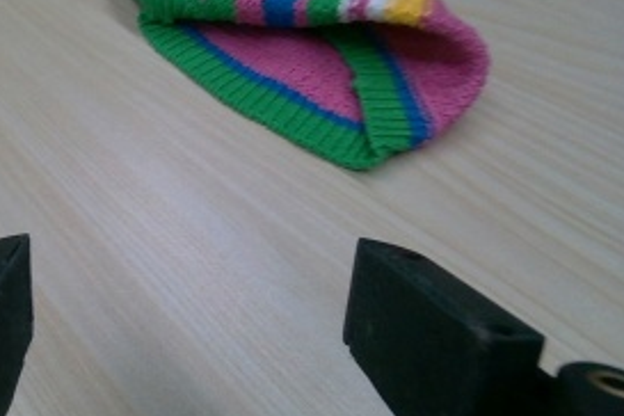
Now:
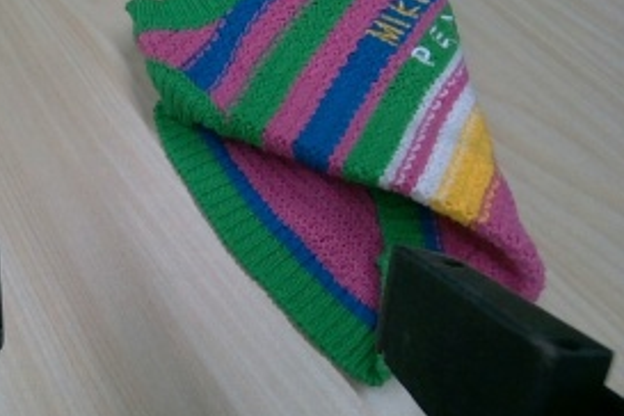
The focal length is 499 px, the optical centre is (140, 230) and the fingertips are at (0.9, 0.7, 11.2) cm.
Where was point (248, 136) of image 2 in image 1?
[223, 9]
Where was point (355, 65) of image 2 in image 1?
out of view
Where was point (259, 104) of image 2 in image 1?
out of view
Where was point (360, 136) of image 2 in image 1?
out of view
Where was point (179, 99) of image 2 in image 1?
out of view
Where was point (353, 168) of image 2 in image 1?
[315, 6]
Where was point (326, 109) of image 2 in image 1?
out of view
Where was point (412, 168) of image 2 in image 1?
out of view
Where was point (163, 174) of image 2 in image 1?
[155, 63]
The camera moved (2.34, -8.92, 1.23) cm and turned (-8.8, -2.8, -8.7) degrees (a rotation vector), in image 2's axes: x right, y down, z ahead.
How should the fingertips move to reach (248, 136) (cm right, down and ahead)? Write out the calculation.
Match in image 1: (223, 9)
Lens distortion: small
Corrected for the turn = (223, 9) rotated by (8.8, 2.8, 8.7) degrees = (298, -74)
Disparity in y = -74 - 136 = -210 px
Pixels from centre = -74 - 230 = -304 px
Depth = (focal length × move down - pixels from centre × move ahead) / disparity = (499 × (-8.92) - (-304) × 1.23) / (-210) = (-4451.08 - (-373.92)) / (-210) = -4077.16 / (-210) = 19.4 cm
Right of the camera = (x - centre x) × depth / focal length = (248 - 140) × 19.4 / 499 = 4.2 cm
Down from the camera = (y - centre y) × depth / focal length = (136 - 230) × 19.4 / 499 = -3.7 cm
Offset = (right, down, depth) - fingertips = (4.2, -3.7, 19.4) - (0.9, 0.7, 11.2) = (3.3, -4.4, 8.2) cm
Is that point where the fingertips would close? no
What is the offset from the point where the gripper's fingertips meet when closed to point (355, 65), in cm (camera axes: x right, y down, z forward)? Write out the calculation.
Match in image 1: out of view, so can't triangulate
Depth ≈ 20.5 cm
Right of the camera = (x - centre x) × depth / focal length = (355 - 140) × 20.5 / 499 = 8.8 cm
Down from the camera = (y - centre y) × depth / focal length = (65 - 230) × 20.5 / 499 = -6.8 cm
Offset = (right, down, depth) - fingertips = (8.8, -6.8, 20.5) - (0.9, 0.7, 11.2) = (7.9, -7.5, 9.3) cm
Is that point where the fingertips would close? no
